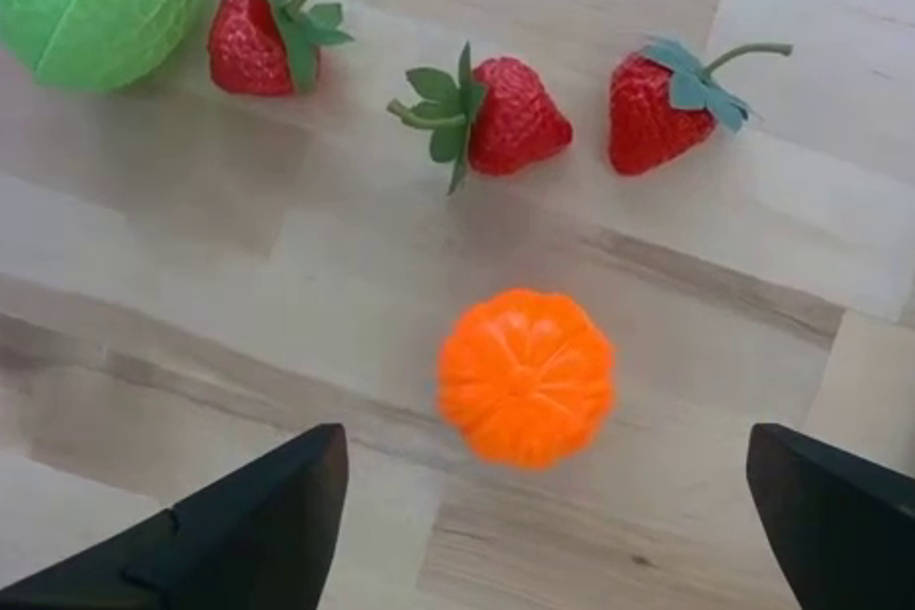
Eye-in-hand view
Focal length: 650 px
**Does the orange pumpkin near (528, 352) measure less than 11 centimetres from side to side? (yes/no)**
Yes.

